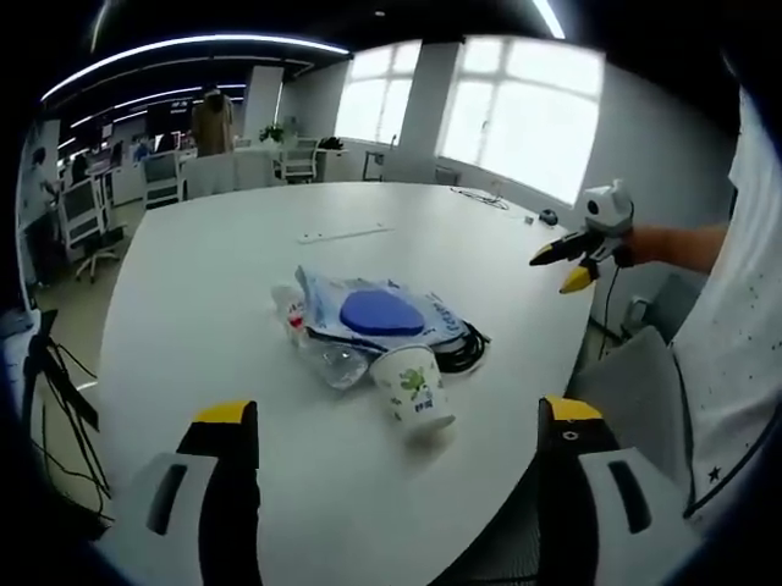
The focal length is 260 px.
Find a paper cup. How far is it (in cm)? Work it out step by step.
Position in the image: (406, 371)
Opposite edges: (386, 402), (440, 378)
Span in the image = √((440 − 386)² + (402 − 378)²) = 59 px
Actual span ≈ 5.6 cm
Distance from the camera = focal length × actual span ÷ span in the image = 260 × 5.6 ÷ 59 = 24.7 cm
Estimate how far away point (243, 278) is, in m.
0.397
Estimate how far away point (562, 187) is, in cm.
196.3
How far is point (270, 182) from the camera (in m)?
1.039
